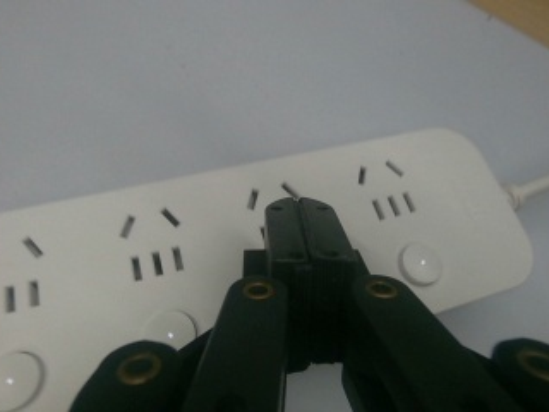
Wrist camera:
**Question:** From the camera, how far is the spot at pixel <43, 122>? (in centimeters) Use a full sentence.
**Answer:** Looking through the camera, the spot at pixel <43, 122> is about 15.5 centimeters away.

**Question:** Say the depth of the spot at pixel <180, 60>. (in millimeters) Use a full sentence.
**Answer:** The spot at pixel <180, 60> appears at a camera distance of 180 millimeters.

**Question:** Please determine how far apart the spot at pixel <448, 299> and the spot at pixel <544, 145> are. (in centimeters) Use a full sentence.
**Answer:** The distance from the spot at pixel <448, 299> to the spot at pixel <544, 145> is 12.6 centimeters.

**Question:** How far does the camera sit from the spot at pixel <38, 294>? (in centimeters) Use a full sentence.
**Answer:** From the viewpoint of this photo, the spot at pixel <38, 294> is 10.2 centimeters away.

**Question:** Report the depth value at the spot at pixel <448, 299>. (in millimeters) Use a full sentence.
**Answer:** Seen from the camera, the spot at pixel <448, 299> lies at a depth of 125 millimeters.

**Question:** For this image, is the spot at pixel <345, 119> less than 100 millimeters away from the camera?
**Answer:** No

